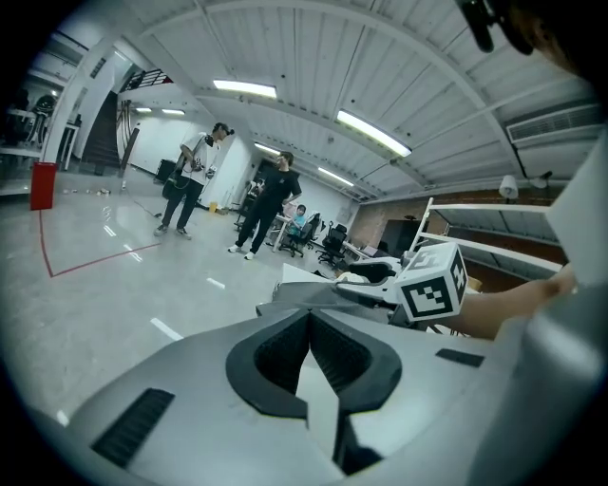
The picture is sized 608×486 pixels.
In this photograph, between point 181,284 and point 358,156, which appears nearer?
point 181,284

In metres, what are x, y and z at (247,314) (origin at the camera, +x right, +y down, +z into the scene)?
(-0.530, 0.649, 1.128)

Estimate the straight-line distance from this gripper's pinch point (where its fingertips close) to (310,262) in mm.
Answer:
3402

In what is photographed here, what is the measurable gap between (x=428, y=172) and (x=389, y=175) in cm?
110.4

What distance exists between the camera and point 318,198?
503.2cm

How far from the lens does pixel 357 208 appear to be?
514.2 centimetres

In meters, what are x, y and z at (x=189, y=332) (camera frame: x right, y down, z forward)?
(-0.781, 0.607, 0.692)

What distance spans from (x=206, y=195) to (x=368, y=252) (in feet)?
15.478

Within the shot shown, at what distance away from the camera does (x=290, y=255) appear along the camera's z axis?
10.784 feet

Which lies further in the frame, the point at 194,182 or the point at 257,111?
the point at 257,111

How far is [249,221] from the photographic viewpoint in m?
2.082

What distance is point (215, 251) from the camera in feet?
6.179

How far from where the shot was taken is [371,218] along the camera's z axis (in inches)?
185.84

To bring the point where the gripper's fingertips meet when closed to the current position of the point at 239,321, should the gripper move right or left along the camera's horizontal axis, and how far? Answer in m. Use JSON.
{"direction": "left", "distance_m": 0.563}

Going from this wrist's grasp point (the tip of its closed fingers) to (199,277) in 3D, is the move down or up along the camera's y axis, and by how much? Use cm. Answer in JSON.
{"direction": "down", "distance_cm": 31.9}

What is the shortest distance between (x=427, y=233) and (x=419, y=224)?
0.614m

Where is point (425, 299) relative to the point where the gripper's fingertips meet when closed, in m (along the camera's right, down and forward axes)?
(0.125, 0.013, 0.020)

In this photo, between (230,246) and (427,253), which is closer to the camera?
(427,253)

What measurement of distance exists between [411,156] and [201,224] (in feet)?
14.389

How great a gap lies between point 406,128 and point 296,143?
10.508ft

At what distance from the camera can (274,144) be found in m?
4.163

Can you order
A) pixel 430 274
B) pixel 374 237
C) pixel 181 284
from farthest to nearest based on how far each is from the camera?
pixel 374 237
pixel 181 284
pixel 430 274

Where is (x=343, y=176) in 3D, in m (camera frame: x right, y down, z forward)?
(1.168, -2.145, 4.421)

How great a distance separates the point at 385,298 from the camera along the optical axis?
0.593 ft

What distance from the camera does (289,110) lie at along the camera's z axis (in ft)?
7.299

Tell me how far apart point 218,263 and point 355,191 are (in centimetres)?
467.5

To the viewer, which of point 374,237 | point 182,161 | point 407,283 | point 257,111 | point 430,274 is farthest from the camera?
point 374,237
